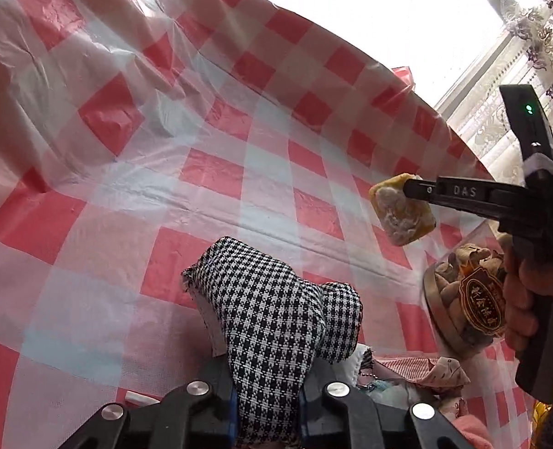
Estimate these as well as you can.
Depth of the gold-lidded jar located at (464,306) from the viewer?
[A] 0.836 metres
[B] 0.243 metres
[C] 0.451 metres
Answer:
[B]
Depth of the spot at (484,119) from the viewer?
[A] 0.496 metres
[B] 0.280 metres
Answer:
[A]
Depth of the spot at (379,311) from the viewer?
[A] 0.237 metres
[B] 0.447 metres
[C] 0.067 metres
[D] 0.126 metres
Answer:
[A]
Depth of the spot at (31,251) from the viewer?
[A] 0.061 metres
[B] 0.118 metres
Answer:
[B]
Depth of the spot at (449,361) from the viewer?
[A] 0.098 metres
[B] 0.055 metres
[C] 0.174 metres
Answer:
[C]
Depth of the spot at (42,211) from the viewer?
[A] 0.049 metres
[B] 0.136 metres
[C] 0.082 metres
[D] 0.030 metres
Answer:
[B]
